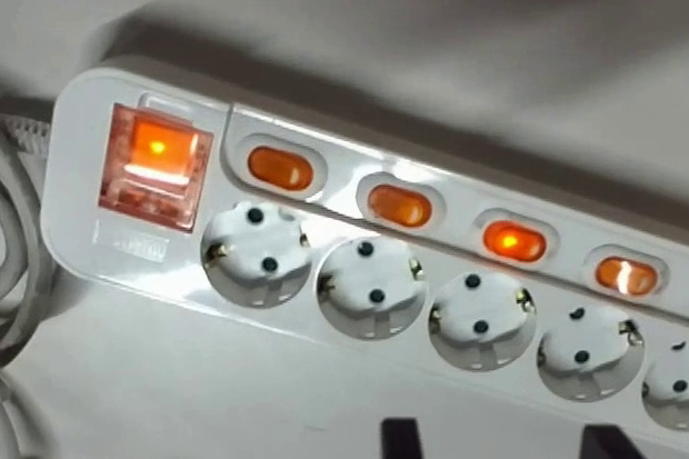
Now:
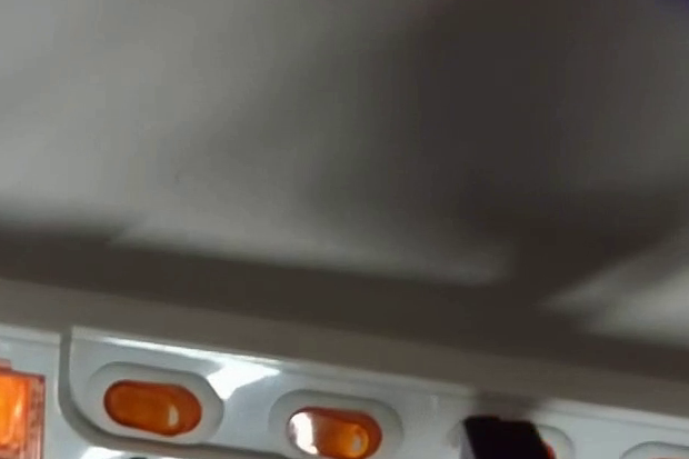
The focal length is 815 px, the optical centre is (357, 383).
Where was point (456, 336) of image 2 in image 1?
[489, 159]
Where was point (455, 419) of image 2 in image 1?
[482, 208]
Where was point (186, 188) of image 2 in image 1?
[315, 17]
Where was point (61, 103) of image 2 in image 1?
out of view
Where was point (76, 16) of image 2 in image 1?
out of view
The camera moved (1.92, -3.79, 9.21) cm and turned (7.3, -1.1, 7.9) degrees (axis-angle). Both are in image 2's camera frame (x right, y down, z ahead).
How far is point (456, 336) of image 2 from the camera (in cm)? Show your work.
Same point in image 1: (489, 159)
Lens distortion: small
With the camera's turn undone = (489, 159) rotated by (-7.3, 1.1, -7.9) degrees = (477, 250)
Parallax in y = 250 − 336 = -86 px
Pixels from centre = 250 − 383 = -133 px
Depth = (focal length × move down − pixels from centre × move ahead) ÷ parallax = (815 × (-3.79) − (-133) × 9.21) ÷ (-86) = (-3088.85 − (-1224.93)) ÷ (-86) = -1863.92 ÷ (-86) = 21.7 cm
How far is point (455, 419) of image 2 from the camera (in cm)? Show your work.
Same point in image 1: (482, 208)
Lens distortion: small
With the camera's turn undone = (482, 208) rotated by (-7.3, 1.1, -7.9) degrees = (478, 297)
Parallax in y = 297 − 419 = -122 px
Pixels from centre = 297 − 383 = -86 px
Depth = (focal length × move down − pixels from centre × move ahead) ÷ parallax = (815 × (-3.79) − (-86) × 9.21) ÷ (-122) = (-3088.85 − (-792.06)) ÷ (-122) = -2296.79 ÷ (-122) = 18.8 cm
